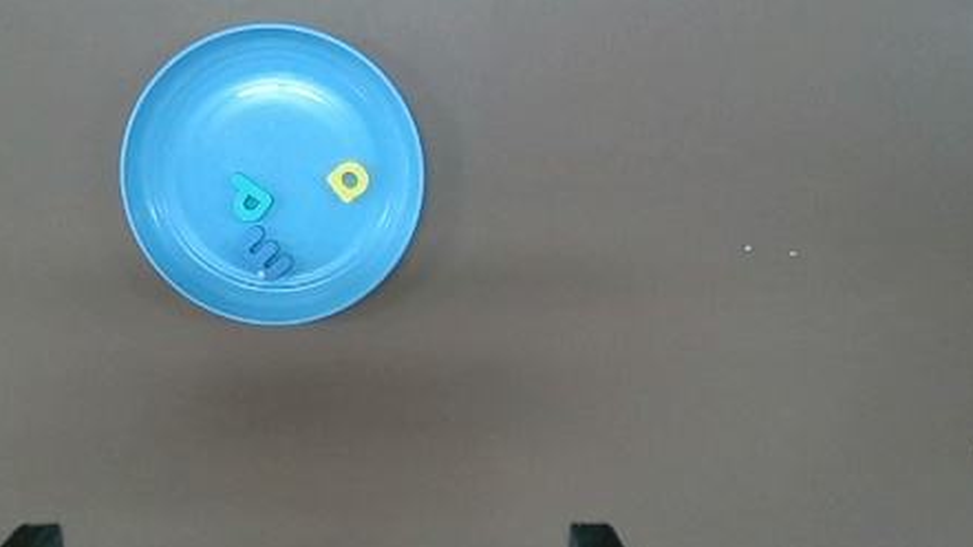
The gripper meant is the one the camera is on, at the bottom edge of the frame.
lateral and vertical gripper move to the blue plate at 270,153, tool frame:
Left: 5.9 cm and up: 7.0 cm
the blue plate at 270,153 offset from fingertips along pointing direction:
41.4 cm
